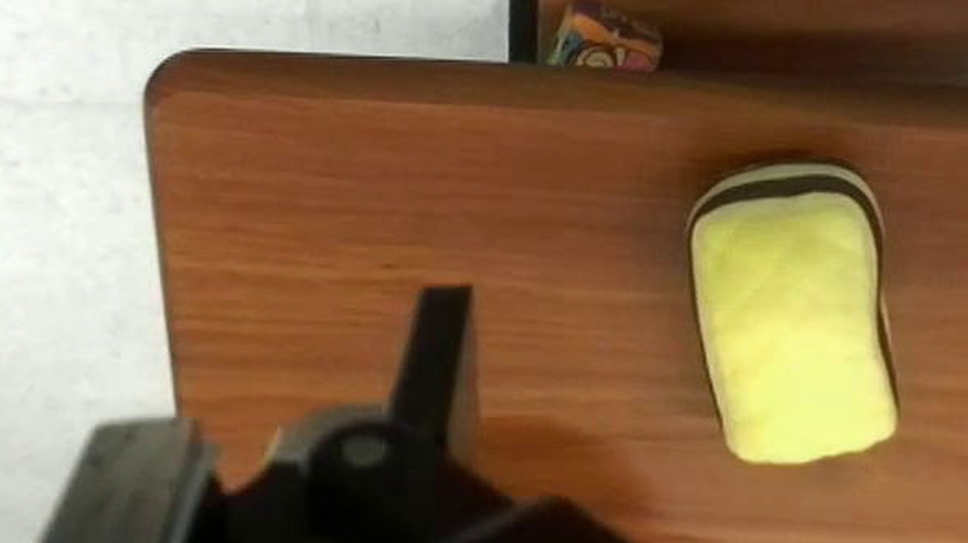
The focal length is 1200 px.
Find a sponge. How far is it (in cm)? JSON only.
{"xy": [790, 307], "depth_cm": 31.4}
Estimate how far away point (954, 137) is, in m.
0.343
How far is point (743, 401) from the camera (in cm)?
32.6
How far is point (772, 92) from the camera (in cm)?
34.8
